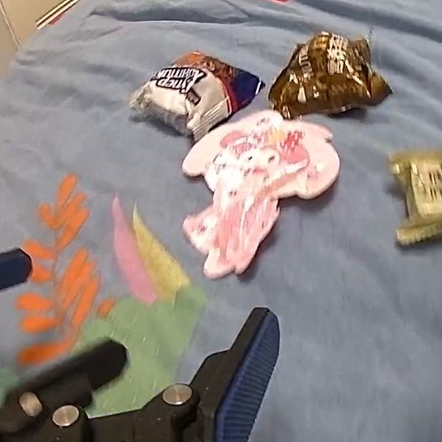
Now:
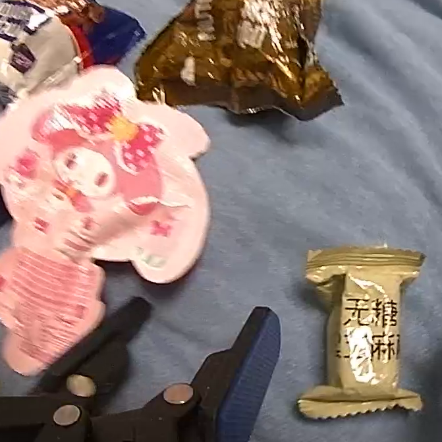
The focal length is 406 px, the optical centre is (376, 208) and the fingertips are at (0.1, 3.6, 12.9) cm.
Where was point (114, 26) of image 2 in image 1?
[244, 79]
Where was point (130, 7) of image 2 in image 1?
[249, 69]
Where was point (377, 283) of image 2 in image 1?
[428, 165]
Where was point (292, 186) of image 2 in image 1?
[374, 140]
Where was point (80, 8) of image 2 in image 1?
[223, 68]
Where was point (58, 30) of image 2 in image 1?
[213, 80]
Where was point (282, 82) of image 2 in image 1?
[358, 87]
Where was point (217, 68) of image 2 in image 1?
[318, 90]
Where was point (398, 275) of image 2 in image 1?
[439, 163]
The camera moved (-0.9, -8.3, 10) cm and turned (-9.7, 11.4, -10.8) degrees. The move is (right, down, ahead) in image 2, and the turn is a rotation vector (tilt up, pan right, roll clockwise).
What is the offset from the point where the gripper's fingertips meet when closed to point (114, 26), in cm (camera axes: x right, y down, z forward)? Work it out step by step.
Match in image 1: (244, 79)
Lens distortion: too large to triangulate
Depth by eye ~ 14.4 cm
Right of the camera ~ -12.0 cm
Down from the camera ~ -8.4 cm
From the fingertips = (right, down, depth) - fingertips = (-12.0, -8.4, 14.4) - (0.1, 3.6, 12.9) = (-12.1, -12.0, 1.5) cm
Between the fingers? no
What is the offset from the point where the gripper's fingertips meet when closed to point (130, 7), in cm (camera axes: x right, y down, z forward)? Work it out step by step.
Match in image 1: (249, 69)
Lens distortion: too large to triangulate
Depth by eye ~ 16.2 cm
Right of the camera ~ -12.7 cm
Down from the camera ~ -10.4 cm
From the fingertips = (right, down, depth) - fingertips = (-12.7, -10.4, 16.2) - (0.1, 3.6, 12.9) = (-12.8, -14.0, 3.3) cm
Between the fingers? no
